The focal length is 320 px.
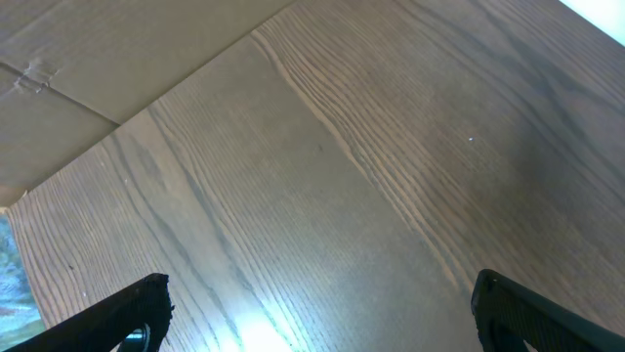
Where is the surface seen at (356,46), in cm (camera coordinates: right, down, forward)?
(6.0, -18.5, 45.0)

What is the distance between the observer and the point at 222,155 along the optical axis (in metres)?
0.43

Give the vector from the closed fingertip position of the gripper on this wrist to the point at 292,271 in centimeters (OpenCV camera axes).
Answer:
(-2.6, 7.8, 28.1)

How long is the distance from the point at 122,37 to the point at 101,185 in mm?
207

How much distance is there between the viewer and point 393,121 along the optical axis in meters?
0.41

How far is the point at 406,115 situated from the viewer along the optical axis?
1.342ft

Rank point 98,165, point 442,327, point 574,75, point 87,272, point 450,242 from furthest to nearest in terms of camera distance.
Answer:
point 98,165
point 87,272
point 574,75
point 450,242
point 442,327

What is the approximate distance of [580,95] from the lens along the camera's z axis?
0.38 metres

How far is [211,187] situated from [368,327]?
26.0 cm

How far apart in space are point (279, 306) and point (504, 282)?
12.73 inches

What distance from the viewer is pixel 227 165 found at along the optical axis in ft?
1.41

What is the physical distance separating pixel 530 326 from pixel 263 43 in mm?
486

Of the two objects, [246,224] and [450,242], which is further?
[246,224]

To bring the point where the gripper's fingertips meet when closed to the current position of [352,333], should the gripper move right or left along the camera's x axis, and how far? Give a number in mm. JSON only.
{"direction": "right", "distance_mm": 42}

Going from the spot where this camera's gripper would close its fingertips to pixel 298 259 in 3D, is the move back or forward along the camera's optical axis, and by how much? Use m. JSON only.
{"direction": "forward", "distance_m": 0.285}

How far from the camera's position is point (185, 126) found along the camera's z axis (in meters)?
0.46

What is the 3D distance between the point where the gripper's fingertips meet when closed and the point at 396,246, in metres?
0.29

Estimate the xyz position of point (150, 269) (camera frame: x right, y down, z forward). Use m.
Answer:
(-0.211, 0.119, 0.405)

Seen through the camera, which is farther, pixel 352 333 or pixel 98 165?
pixel 98 165

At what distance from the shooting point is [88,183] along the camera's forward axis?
1.500ft

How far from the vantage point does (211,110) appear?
0.46 metres

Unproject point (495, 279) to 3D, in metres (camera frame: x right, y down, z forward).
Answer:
(0.049, 0.028, 0.086)

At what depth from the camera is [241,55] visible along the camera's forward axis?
0.48 meters

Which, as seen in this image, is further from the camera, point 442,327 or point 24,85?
point 24,85

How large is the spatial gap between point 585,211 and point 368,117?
0.27m

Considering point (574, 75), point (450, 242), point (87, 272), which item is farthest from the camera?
point (87, 272)

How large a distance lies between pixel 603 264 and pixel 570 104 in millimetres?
187
